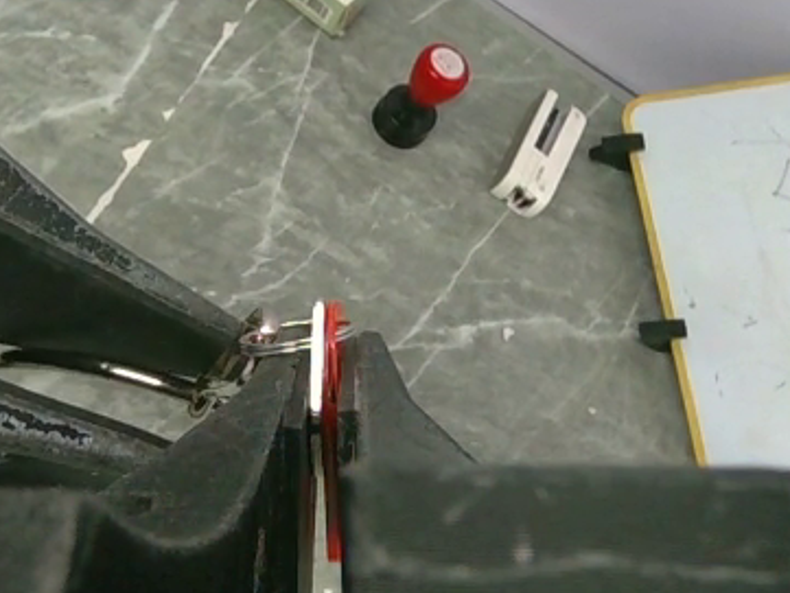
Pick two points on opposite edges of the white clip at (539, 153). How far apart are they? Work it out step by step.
Actual size: about 4.0 cm
Edge pixels: (516, 142), (565, 167)
Apparent size = sqrt((565 - 516)^2 + (167 - 142)^2) = 55 px
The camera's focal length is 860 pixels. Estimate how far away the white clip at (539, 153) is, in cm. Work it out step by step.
Distance = focal length * actual size / apparent size = 860 * 4.0 / 55 = 62.5 cm
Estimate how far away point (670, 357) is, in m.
0.616
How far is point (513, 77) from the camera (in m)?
0.670
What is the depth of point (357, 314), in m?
0.528
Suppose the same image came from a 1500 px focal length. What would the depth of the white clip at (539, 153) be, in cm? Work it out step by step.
Distance = focal length * actual size / apparent size = 1500 * 4.0 / 55 = 109.1 cm
